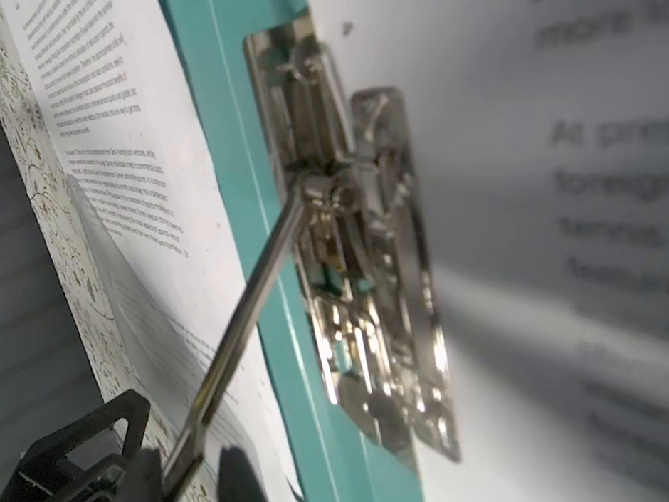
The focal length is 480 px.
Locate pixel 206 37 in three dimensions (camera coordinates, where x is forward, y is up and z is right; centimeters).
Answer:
(11.0, 4.9, -3.1)

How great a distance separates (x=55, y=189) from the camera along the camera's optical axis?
341 mm

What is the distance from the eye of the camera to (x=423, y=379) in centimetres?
10.8

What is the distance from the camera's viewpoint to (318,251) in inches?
4.39

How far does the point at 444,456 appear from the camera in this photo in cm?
11.3

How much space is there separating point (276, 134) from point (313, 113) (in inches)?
0.46

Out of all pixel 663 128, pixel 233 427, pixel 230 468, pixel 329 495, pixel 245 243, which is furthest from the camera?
pixel 233 427

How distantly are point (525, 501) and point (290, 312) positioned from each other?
0.202 feet

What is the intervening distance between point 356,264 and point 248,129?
4.0 cm

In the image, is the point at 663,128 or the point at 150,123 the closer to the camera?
the point at 663,128

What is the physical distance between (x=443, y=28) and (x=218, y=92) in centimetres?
6.3

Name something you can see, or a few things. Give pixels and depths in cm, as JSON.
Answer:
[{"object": "silver clip lever", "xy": [242, 317], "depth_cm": 9.7}]

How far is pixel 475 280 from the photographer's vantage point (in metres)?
0.088

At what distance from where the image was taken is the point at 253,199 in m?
0.126

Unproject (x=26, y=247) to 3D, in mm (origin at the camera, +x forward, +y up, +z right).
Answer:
(527, 0, -382)

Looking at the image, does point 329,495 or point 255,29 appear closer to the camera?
point 255,29

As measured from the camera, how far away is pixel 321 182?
0.321 feet

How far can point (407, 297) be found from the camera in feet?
0.329
